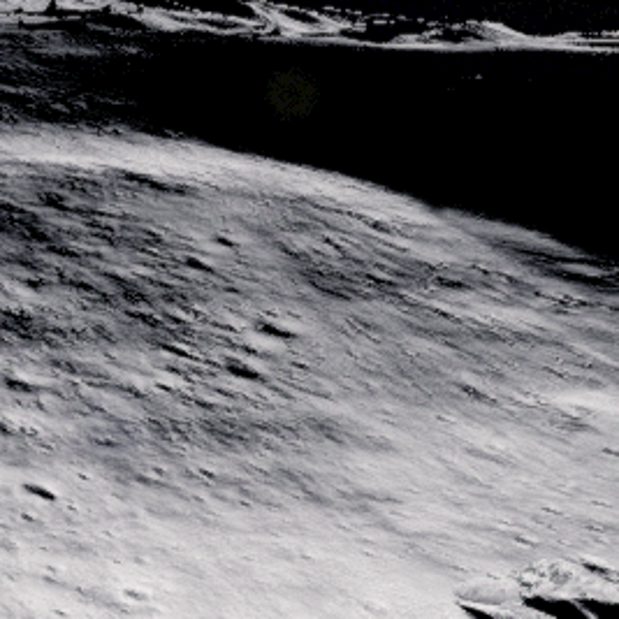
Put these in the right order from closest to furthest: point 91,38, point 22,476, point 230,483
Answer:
1. point 22,476
2. point 230,483
3. point 91,38

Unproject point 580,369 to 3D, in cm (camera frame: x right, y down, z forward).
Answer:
(846, 176, 2536)

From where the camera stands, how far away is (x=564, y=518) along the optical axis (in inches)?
646

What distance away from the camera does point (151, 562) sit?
12.9 metres

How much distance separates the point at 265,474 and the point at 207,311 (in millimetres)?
8984

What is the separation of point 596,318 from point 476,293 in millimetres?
4328

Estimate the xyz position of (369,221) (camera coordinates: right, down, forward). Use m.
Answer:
(2.78, -4.50, 37.04)

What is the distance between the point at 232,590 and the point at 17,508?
15.0ft

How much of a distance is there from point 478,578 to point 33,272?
18171 millimetres

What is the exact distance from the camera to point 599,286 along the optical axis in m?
33.0

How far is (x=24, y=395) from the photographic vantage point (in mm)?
18087

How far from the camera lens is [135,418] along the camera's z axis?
18.1m

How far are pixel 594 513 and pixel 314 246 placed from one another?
1772 centimetres

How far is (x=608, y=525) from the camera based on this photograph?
637 inches

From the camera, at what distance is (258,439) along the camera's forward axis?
18196 millimetres

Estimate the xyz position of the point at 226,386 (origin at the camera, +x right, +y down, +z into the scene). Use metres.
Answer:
(-2.38, 2.01, 20.42)

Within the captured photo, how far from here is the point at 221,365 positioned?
21526 millimetres

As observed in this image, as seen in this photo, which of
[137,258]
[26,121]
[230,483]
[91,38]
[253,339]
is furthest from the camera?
[91,38]

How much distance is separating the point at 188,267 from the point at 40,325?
7176 mm

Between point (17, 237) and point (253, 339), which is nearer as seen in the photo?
point (253, 339)

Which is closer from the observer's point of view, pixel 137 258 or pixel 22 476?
pixel 22 476

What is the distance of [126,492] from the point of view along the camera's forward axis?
15.2 meters

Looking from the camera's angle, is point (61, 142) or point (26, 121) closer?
point (61, 142)
